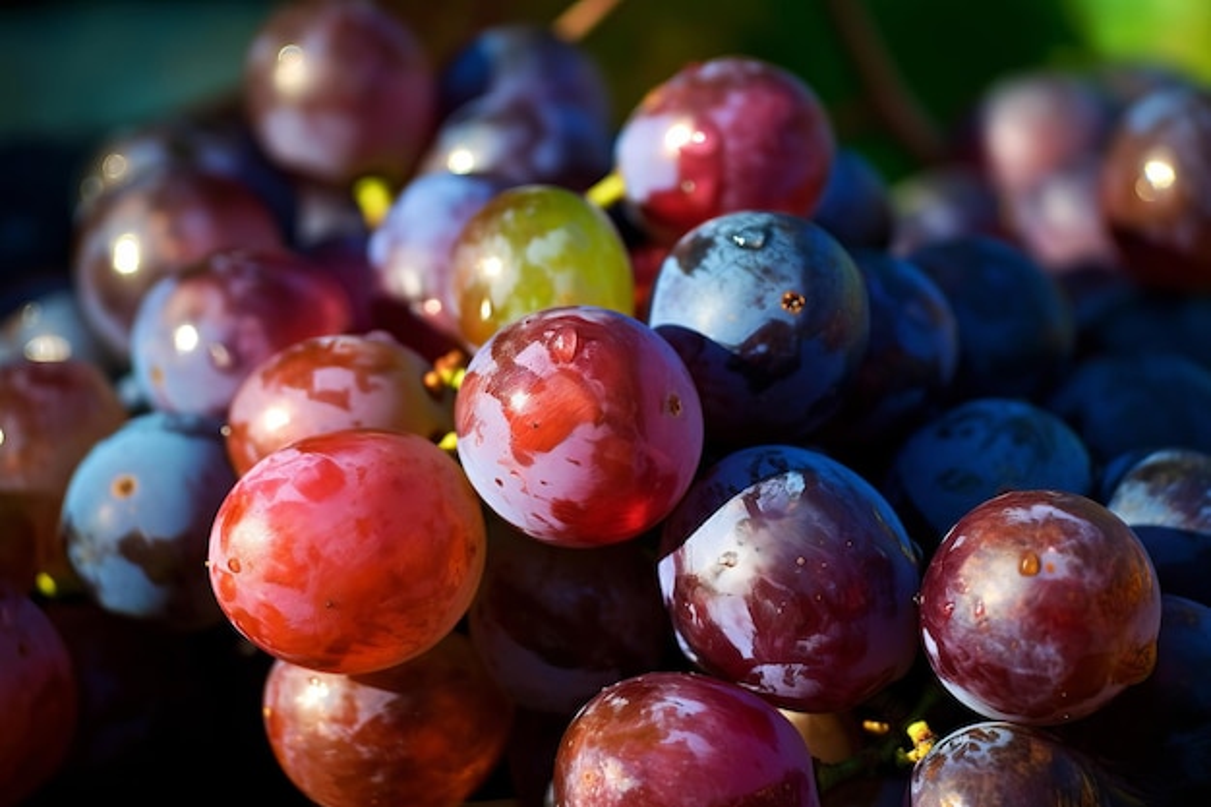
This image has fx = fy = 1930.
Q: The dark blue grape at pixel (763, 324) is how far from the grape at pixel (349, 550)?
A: 4.2 cm.
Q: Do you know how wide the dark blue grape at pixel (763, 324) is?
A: 1.8 cm.
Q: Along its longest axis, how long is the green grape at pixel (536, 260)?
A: 1.6 cm.
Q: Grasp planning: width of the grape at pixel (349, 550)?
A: 1.9 cm.
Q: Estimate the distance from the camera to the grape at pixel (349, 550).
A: 15.4 cm.
